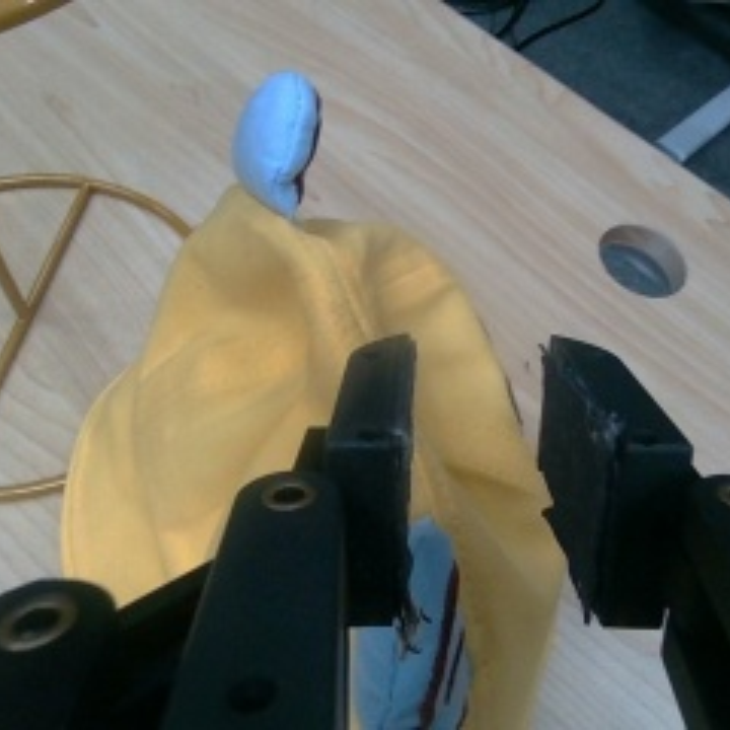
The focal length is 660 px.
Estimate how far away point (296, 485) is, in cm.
7.1
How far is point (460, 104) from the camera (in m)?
0.396
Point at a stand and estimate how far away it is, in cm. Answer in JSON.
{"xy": [19, 342], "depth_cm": 27.2}
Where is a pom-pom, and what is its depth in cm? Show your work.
Pixel: (275, 138)
Edge pixels: (259, 199), (294, 74)
Size in the image = √((294 − 259)² + (199 − 74)²) = 130 px
Real size ≈ 3.0 cm
Depth = focal length × real size / size in the image = 660 × 3.0 / 130 = 15.2 cm
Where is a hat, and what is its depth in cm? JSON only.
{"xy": [241, 412], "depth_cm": 18.3}
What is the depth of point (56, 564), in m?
0.233
